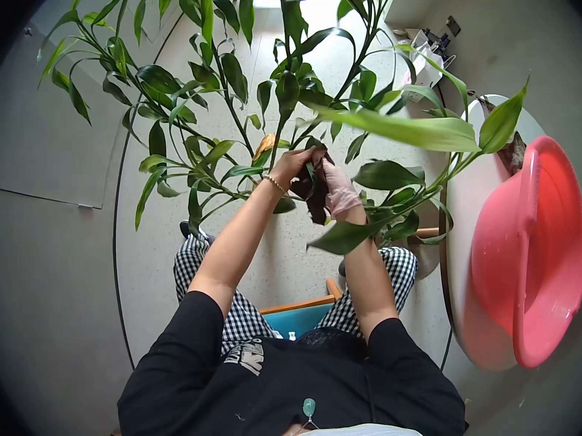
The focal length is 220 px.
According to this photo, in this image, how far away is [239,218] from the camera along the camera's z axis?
0.354m

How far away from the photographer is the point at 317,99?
0.417m

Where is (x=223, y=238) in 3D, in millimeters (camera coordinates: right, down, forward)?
(-105, 31, 336)

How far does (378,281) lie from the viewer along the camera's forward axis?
349 millimetres

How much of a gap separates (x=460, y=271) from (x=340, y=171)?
0.934ft

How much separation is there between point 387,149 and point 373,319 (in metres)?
0.973

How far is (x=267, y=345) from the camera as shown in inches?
11.91

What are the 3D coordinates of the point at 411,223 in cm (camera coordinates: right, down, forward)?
(19.0, 0.8, 31.8)

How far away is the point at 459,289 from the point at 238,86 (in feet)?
2.102

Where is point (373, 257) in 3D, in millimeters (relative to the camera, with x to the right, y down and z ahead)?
(144, 69, 369)

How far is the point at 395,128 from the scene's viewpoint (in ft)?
0.401

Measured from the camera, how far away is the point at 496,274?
197 millimetres

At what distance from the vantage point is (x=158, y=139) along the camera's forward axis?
416 mm

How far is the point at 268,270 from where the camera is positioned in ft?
3.328

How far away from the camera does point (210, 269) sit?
0.312 m
